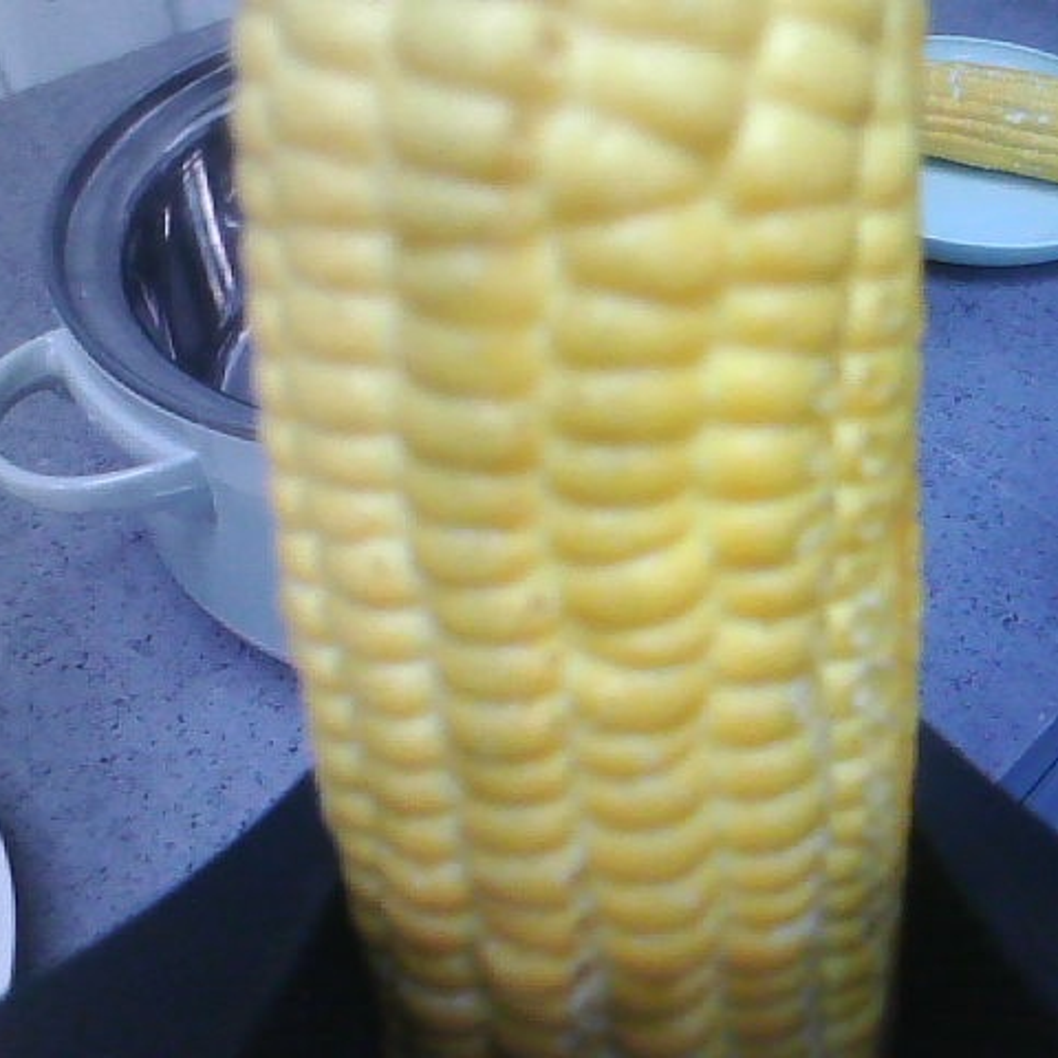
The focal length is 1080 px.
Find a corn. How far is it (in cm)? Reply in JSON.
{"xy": [585, 254], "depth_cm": 6.2}
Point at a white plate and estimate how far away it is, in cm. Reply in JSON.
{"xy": [986, 219], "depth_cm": 55.0}
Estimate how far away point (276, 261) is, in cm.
6.7
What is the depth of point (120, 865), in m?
0.33
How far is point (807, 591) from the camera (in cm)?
7.3
